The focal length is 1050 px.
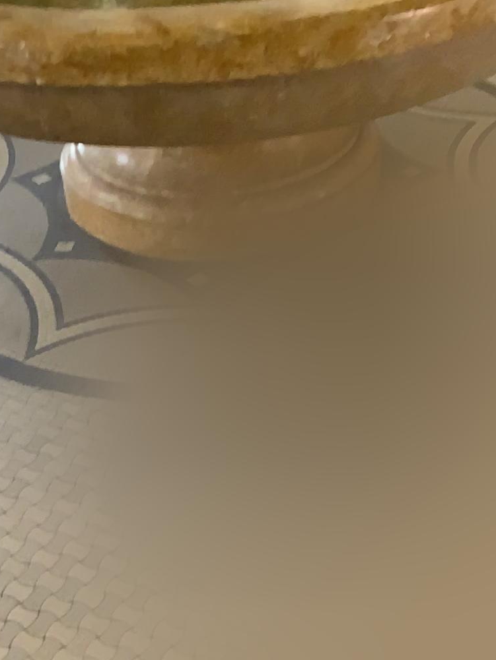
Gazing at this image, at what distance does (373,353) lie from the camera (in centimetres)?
230

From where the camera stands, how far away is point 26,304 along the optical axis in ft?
8.28

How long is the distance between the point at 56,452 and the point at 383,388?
2.25 feet

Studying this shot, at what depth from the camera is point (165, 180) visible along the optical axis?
8.58 feet

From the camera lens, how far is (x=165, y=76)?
5.84 feet

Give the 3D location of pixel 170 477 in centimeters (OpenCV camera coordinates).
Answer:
(-15, 28, 204)

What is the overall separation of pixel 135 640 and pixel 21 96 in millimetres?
982

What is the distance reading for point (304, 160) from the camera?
2647mm

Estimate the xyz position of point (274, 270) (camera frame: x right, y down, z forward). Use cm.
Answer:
(7, -15, 261)

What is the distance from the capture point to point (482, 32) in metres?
1.94

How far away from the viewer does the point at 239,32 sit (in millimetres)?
1745

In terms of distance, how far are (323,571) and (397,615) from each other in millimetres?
150

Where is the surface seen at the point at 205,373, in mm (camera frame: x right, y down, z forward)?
(-94, 94, 2285)

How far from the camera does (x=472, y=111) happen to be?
10.5 feet

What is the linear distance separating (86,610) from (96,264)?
109 cm

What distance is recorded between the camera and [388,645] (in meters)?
1.70
